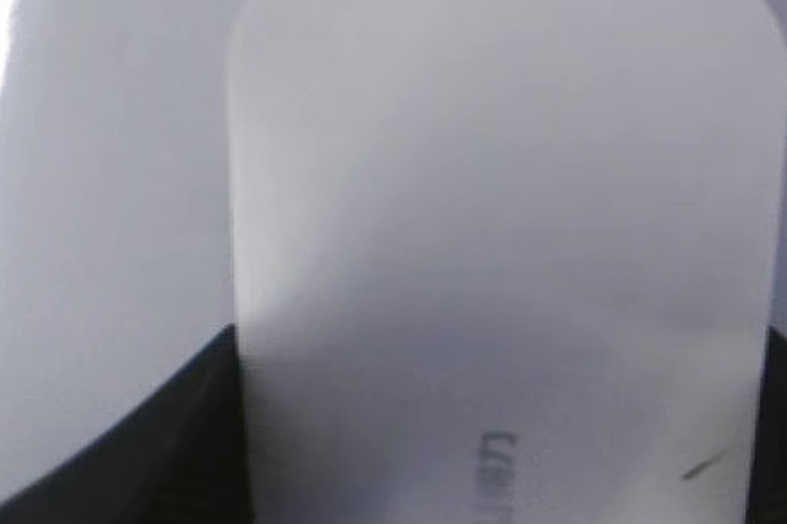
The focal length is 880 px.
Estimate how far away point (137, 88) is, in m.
0.126
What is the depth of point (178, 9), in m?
0.122
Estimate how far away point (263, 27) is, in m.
0.093
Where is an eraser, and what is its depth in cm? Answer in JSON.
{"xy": [502, 313], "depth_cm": 10.1}
